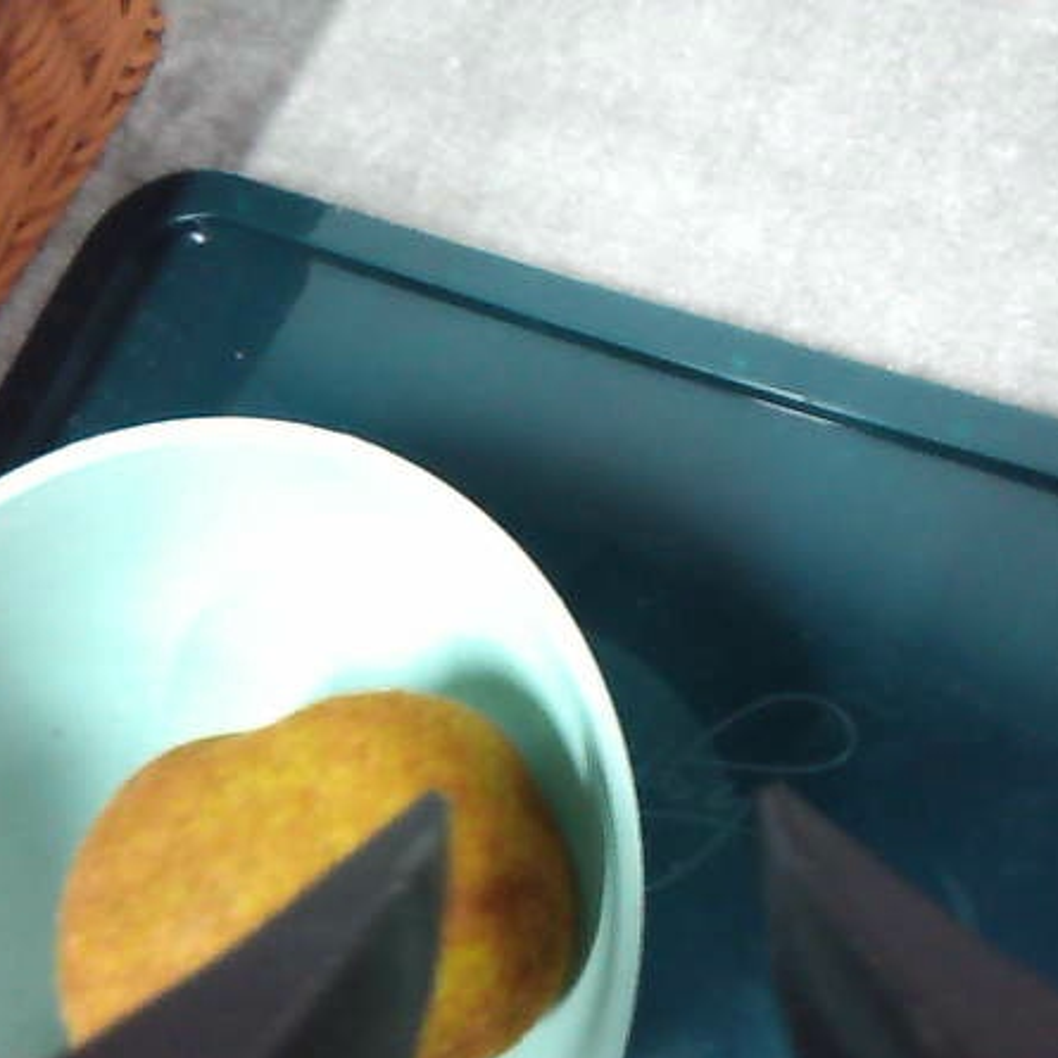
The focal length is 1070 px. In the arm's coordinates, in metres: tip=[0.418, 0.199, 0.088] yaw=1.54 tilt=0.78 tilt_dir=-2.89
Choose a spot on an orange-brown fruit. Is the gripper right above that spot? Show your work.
Orange-brown fruit: pixel (272, 857)
Where the gripper would land: (607, 824)
Gap right in the image ≈ -0.043 m
Gap up in the image ≈ -0.003 m
Image right, in the arm's axes = (cos(yaw), sin(yaw)) = (cos(1.54), sin(1.54)) = (0.031, 1.000)
Image up, in the arm's axes = (-sin(yaw), cos(yaw)) = (-1.000, 0.031)
Move = gap right * image right + gap up * image up = -0.043 * (0.031, 1.000) + (-0.003) * (-1.000, 0.031) = (0.002, -0.043) m
New position = tip + move = (0.418, 0.199) + (0.002, -0.043) = (0.420, 0.156) m
Length of the move = sqrt(0.002^2 + (-0.043)^2) = 0.043 m
Lined up (within 0.02 m)? 0.043 >= 0.02, so no
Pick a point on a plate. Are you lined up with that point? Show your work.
Plate: pixel (959, 669)
Where the gripper would land: (607, 824)
Gap right in the image ≈ 0.044 m
Gap up in the image ≈ 0.030 m
Image right, in the arm's axes = (cos(yaw), sin(yaw)) = (cos(1.54), sin(1.54)) = (0.031, 1.000)
Image up, in the arm's axes = (-sin(yaw), cos(yaw)) = (-1.000, 0.031)
Move = gap right * image right + gap up * image up = 0.044 * (0.031, 1.000) + 0.030 * (-1.000, 0.031) = (-0.029, 0.045) m
New position = tip + move = (0.418, 0.199) + (-0.029, 0.045) = (0.389, 0.244) m
Length of the move = sqrt((-0.029)^2 + 0.045^2) = 0.054 m
Lined up (within 0.02 m)? 0.054 >= 0.02, so no
